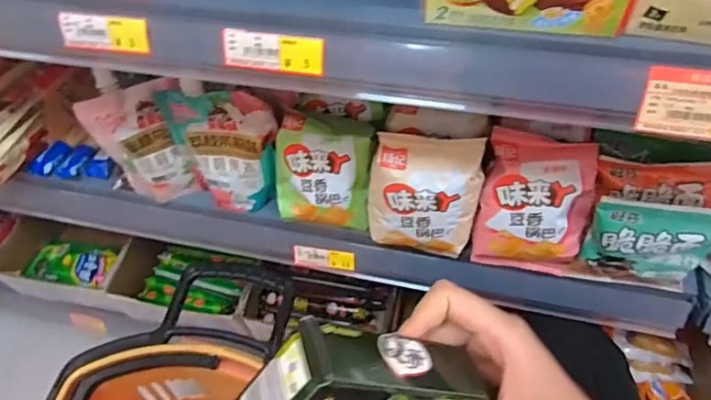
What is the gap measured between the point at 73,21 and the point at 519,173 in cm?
36.2

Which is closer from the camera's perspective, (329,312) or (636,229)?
(636,229)

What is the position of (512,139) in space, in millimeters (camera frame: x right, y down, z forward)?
(139, -53, 458)

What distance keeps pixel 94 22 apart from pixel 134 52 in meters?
0.033

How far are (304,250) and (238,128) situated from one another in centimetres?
14.9

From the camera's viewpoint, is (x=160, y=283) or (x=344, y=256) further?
(x=160, y=283)

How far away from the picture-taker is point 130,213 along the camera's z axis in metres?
0.615

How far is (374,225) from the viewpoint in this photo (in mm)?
495

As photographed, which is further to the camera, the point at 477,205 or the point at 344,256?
the point at 344,256

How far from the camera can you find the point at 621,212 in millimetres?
427

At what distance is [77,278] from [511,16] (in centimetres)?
79.9

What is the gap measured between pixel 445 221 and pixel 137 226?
37.9 centimetres

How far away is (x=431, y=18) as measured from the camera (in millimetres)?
313

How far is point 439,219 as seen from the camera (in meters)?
0.460

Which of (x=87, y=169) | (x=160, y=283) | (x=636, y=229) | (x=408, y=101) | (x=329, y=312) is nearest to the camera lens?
(x=408, y=101)

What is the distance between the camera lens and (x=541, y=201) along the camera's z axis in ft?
1.469

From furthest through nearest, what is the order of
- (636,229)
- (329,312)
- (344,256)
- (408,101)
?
(329,312) → (344,256) → (636,229) → (408,101)

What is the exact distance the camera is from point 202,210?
1.939 ft

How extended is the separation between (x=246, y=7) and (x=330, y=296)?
49.4 centimetres

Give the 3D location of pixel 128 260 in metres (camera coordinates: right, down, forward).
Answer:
(-0.354, 0.094, 0.809)

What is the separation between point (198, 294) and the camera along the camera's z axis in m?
0.801

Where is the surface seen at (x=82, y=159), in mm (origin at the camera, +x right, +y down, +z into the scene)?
(-325, -49, 617)

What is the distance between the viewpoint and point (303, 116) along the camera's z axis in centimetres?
49.1
